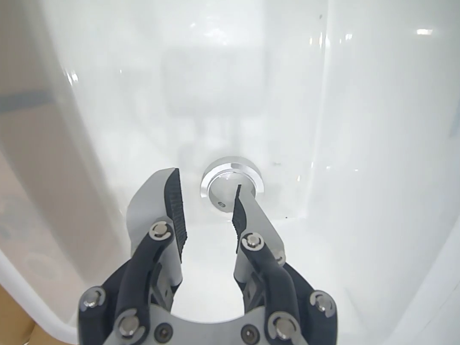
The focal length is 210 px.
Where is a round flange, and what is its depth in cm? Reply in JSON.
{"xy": [221, 178], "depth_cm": 15.8}
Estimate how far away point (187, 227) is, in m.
0.193
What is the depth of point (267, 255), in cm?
8.1
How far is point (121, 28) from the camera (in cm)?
12.1
